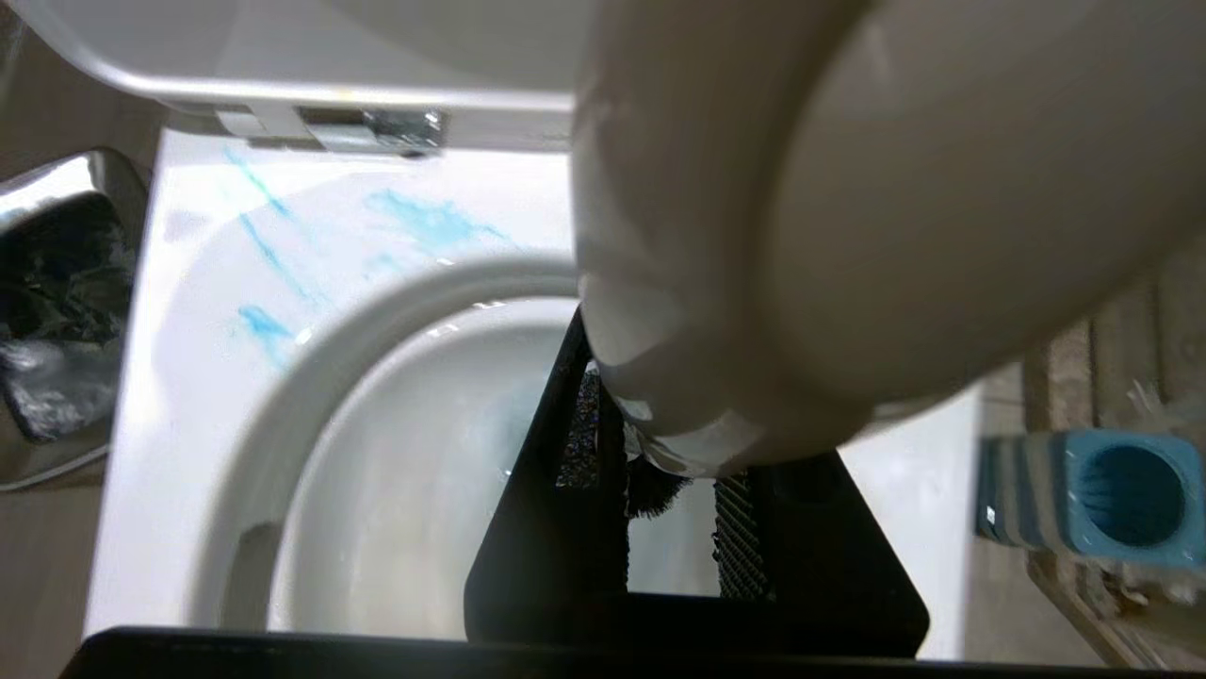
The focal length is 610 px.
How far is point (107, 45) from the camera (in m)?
0.25
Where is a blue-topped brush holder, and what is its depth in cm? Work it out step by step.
Location: (1090, 491)
Edge pixels: (1088, 555), (1100, 430)
Span in pixels = sqrt((1100 - 1088)^2 + (555 - 430)^2) = 126 px
Actual span ≈ 10.3 cm
Depth = focal length * actual span / span in pixels = 610 * 10.3 / 126 = 49.9 cm
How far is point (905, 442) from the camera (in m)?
0.27
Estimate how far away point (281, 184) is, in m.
0.30
